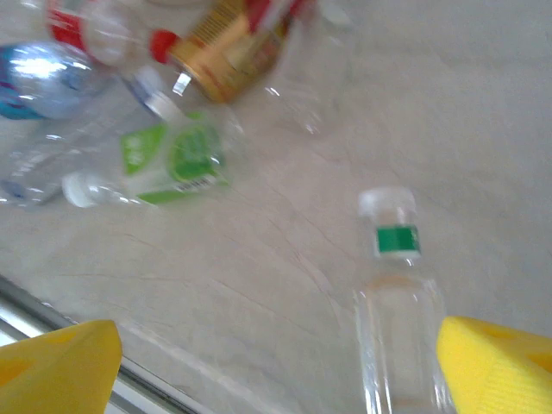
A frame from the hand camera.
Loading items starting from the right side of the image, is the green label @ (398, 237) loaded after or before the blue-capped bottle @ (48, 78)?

before

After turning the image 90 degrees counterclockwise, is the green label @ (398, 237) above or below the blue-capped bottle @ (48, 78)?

above

